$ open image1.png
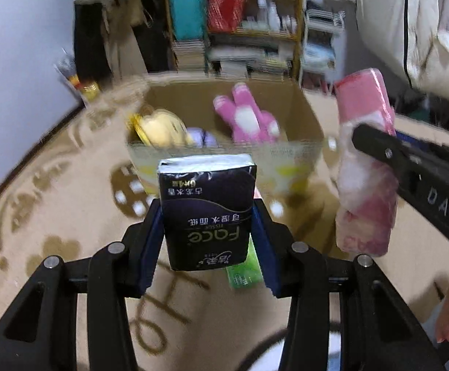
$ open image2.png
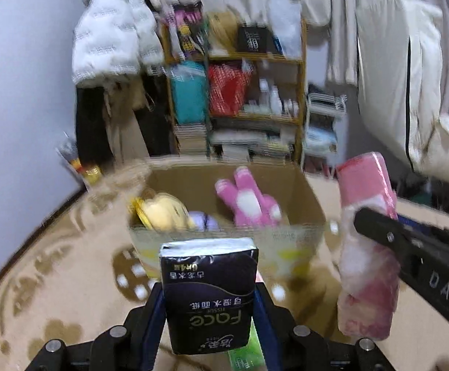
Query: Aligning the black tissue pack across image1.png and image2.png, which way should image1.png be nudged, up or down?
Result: down
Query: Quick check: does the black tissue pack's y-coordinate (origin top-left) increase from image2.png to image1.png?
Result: no
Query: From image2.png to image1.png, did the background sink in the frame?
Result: no
